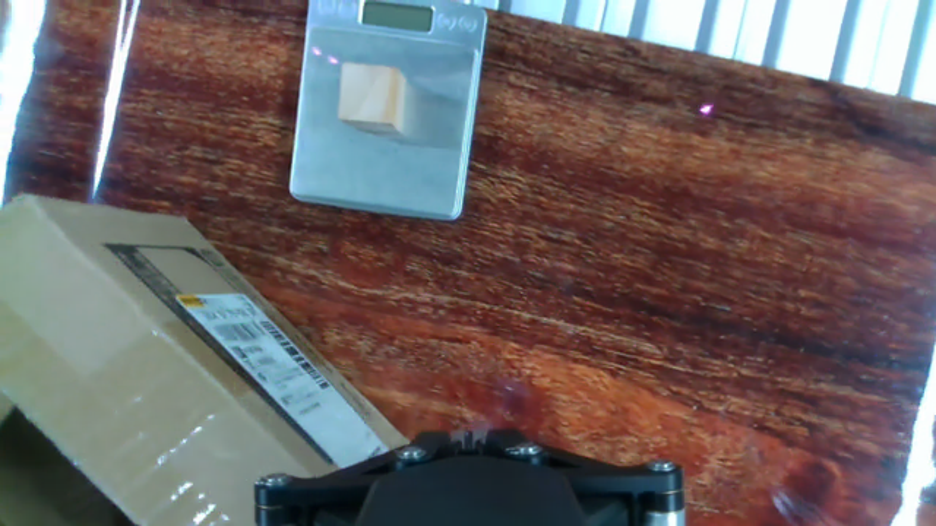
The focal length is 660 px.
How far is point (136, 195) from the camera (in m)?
0.425
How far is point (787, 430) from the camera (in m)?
0.400
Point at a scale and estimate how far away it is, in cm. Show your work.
Pixel: (395, 51)
Endpoints: (300, 92), (475, 113)
Size in the image = sqrt((475 - 300)^2 + (113 - 92)^2) = 176 px
Physical size ≈ 10.6 cm
Depth = focal length * physical size / size in the image = 660 * 10.6 / 176 = 39.8 cm
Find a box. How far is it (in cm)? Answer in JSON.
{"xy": [180, 393], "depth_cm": 26.7}
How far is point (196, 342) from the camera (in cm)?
29.2
